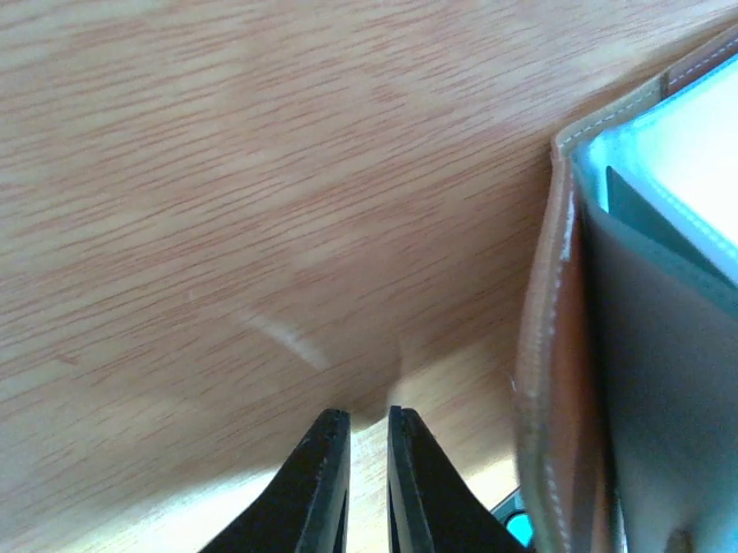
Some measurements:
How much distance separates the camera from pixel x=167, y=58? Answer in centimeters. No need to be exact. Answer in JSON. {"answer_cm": 6}
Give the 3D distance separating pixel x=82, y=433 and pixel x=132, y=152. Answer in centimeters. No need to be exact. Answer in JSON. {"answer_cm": 5}
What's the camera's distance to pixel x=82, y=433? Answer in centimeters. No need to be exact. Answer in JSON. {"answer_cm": 7}
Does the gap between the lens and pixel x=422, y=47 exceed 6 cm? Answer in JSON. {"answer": true}
